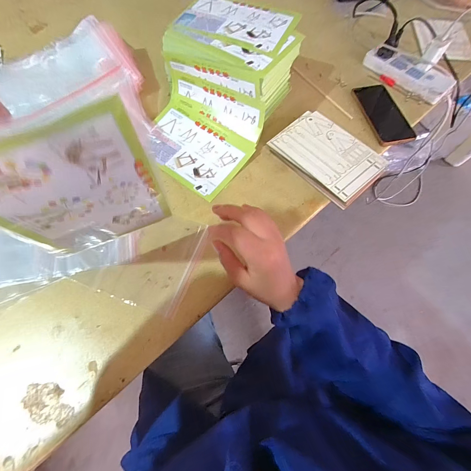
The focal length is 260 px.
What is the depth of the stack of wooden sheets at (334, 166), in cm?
49.1
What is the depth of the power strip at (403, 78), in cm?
58.5
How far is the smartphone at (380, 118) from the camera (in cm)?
54.2
